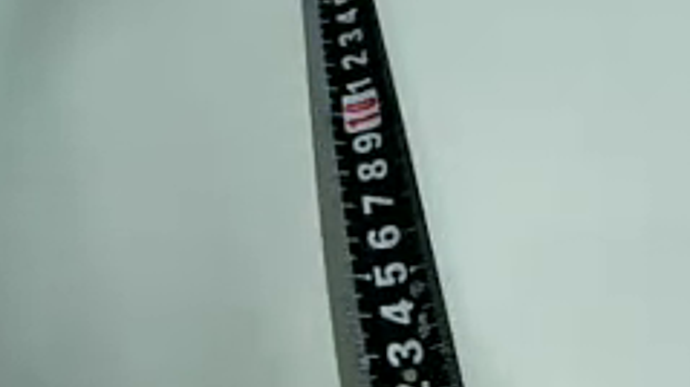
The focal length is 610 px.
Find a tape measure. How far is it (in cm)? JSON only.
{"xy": [394, 330], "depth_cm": 14.0}
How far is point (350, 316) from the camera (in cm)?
14.8
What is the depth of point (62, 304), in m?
0.149
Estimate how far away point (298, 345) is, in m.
0.147
